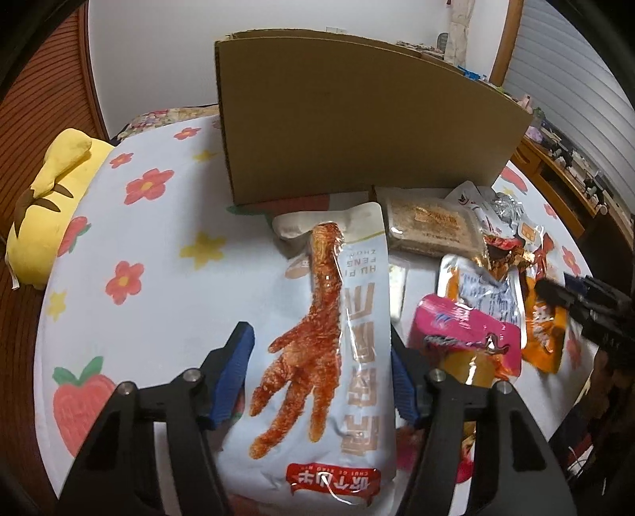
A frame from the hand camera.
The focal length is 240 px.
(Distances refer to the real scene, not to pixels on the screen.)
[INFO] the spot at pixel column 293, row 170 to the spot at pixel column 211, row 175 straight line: 90 millimetres
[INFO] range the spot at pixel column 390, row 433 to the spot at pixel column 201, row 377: 76 millimetres
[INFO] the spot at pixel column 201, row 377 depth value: 69 millimetres
